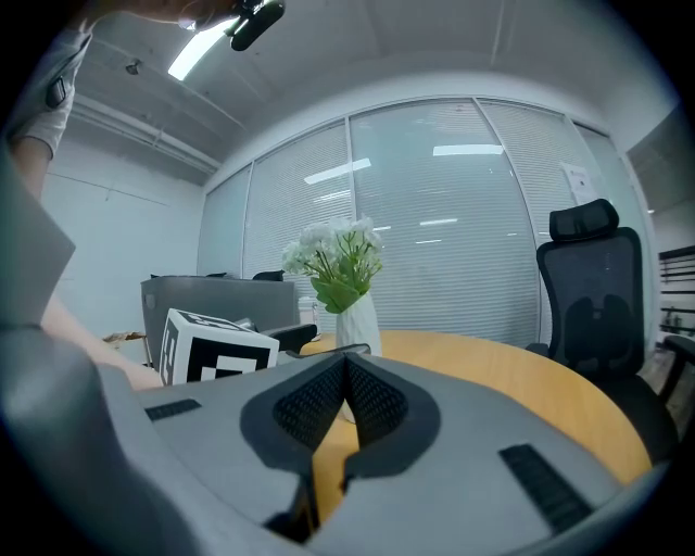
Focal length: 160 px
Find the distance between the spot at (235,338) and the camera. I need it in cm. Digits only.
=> 8.5
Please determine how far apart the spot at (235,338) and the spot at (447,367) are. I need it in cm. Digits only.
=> 42.7
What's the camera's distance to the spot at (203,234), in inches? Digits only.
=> 65.5
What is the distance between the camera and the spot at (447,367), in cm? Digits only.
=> 32.4
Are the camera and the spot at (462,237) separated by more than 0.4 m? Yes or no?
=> Yes.
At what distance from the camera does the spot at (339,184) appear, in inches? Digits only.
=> 41.1
